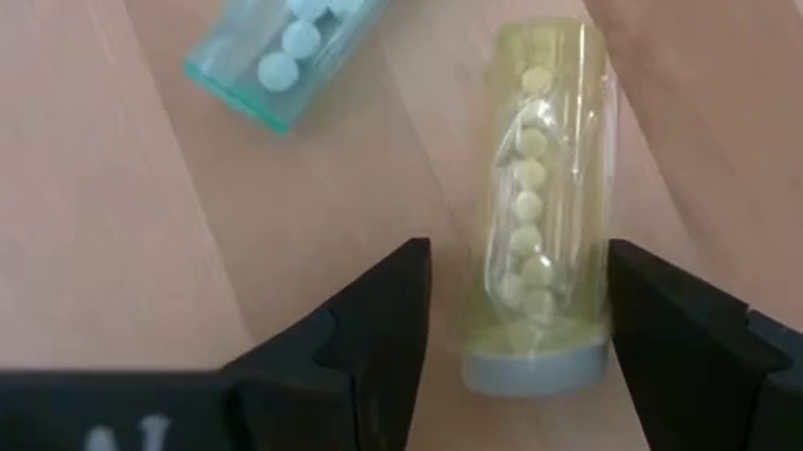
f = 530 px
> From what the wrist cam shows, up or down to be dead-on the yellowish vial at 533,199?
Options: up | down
up
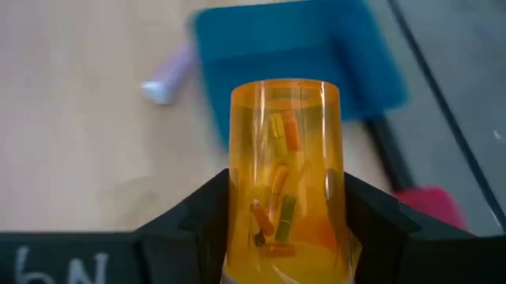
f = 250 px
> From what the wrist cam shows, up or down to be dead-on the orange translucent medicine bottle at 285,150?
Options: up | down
up
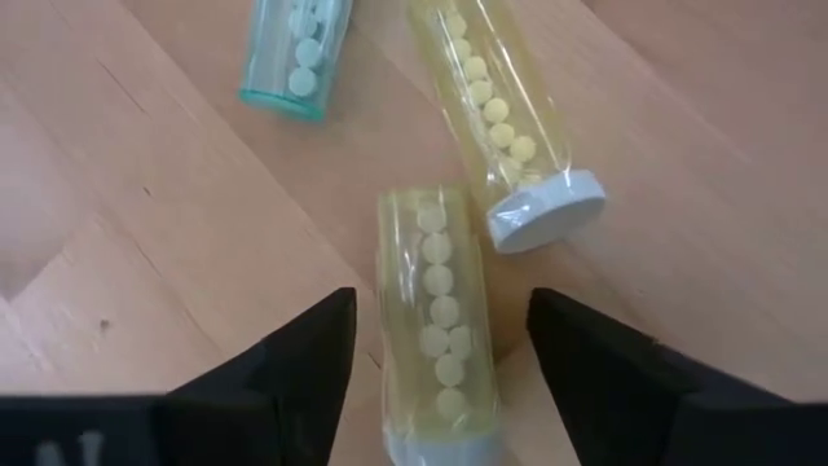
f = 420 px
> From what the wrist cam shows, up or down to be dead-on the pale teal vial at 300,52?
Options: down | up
up
